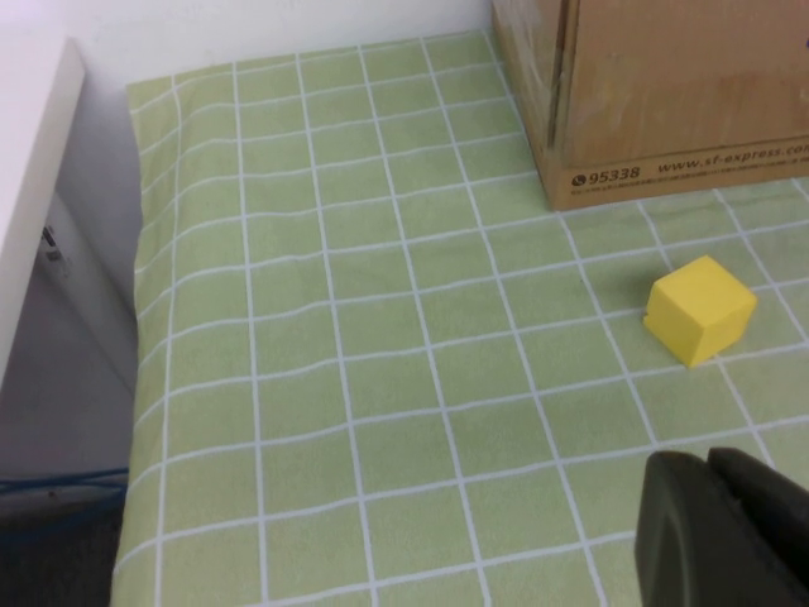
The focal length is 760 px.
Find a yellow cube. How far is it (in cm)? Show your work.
Position in the image: (700, 309)
Edge pixels: (665, 276), (732, 343)
Size in pixels = √((732 − 665)² + (343 − 276)²) = 95 px
Physical size ≈ 5.1 cm
Depth = focal length × physical size / size in pixels = 760 × 5.1 / 95 = 40.8 cm
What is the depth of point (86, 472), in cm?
114.8
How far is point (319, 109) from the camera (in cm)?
56.8
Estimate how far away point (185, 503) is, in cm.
37.7
